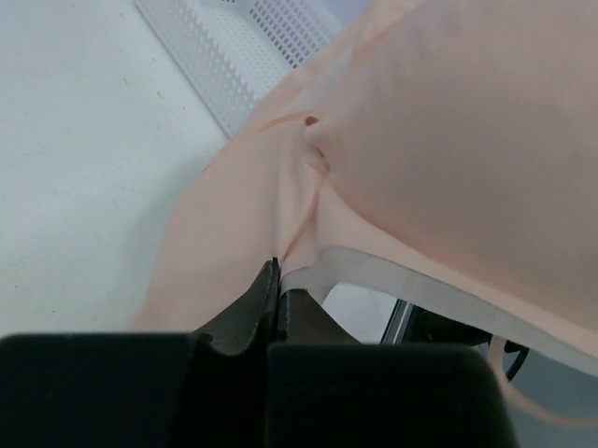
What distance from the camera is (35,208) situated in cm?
27.8

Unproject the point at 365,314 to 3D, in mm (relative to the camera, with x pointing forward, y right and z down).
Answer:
(408, 76, 98)

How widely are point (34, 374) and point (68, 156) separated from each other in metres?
0.343

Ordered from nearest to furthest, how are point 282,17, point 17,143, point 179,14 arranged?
point 17,143 < point 179,14 < point 282,17

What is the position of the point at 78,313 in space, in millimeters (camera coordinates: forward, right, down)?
(258, -156, 62)

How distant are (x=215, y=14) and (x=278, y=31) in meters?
0.102

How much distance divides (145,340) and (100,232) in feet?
0.986

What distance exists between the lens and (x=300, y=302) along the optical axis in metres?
0.099

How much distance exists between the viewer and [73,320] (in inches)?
10.00

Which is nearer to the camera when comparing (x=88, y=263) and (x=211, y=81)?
(x=88, y=263)

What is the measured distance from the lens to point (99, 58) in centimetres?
39.3

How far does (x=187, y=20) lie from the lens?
1.282 feet

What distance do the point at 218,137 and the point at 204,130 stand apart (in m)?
0.018

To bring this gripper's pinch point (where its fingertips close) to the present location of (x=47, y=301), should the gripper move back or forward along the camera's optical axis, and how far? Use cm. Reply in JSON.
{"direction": "forward", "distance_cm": 10.2}

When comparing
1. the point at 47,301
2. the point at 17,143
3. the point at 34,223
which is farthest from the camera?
the point at 17,143

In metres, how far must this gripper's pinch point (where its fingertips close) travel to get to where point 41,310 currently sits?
0.199

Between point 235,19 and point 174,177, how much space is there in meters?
0.363

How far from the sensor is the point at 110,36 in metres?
0.419

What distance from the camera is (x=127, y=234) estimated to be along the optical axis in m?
0.308

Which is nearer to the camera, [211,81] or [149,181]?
[149,181]

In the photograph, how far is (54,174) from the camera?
0.301 metres

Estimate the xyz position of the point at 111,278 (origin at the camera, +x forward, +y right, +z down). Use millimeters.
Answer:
(283, -145, 41)

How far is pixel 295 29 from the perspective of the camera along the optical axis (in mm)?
574

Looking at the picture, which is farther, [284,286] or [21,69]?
[21,69]

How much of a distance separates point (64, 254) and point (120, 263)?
39mm

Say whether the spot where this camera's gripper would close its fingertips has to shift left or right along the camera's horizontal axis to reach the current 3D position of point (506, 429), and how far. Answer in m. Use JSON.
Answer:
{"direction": "right", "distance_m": 0.023}

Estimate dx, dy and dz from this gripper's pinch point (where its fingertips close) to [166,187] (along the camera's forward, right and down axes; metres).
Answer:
(0.204, -0.121, -0.056)
